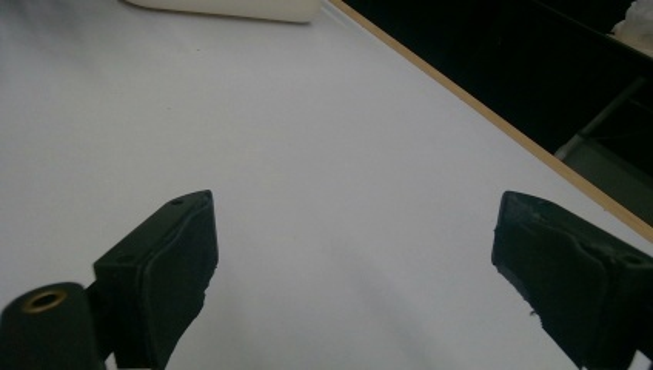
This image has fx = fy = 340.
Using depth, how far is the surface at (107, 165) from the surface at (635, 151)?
about 175.5cm
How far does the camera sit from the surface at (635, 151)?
about 130.8cm
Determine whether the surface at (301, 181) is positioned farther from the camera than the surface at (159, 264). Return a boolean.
true
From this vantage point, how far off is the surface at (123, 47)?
about 27.2cm
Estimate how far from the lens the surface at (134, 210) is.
about 17.3cm
